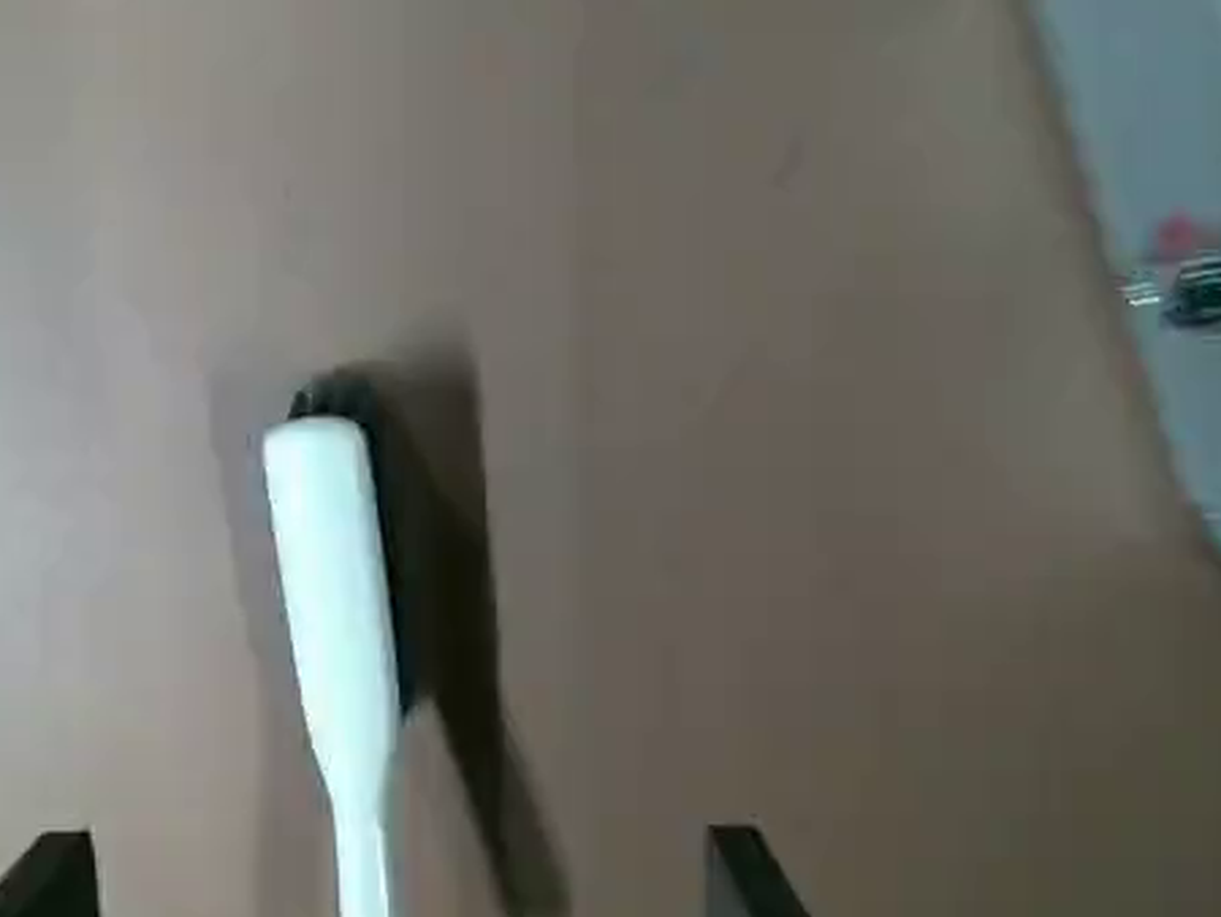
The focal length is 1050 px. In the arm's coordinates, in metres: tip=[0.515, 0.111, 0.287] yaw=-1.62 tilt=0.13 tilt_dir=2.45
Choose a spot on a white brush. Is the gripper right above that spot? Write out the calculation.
White brush: at (316, 454)
Where the gripper would land: (505, 451)
Gap right in the picture ≈ -0.065 m
Gap up in the picture ≈ 0.011 m
Picture right, in the arm's axes = (cos(yaw), sin(yaw)) = (cos(-1.62), sin(-1.62)) = (-0.049, -0.999)
Picture up, in the arm's axes = (-sin(yaw), cos(yaw)) = (0.999, -0.049)
Move = gap right × picture right + gap up × picture up = -0.065 × (-0.049, -0.999) + 0.011 × (0.999, -0.049) = (0.014, 0.064) m
Target = tip + move = (0.515, 0.111) + (0.014, 0.064) = (0.529, 0.175) m
Distance to move = √(0.014² + 0.064²) = 0.066 m
Lined up (within 0.02 m)? 0.066 ≥ 0.02, so no
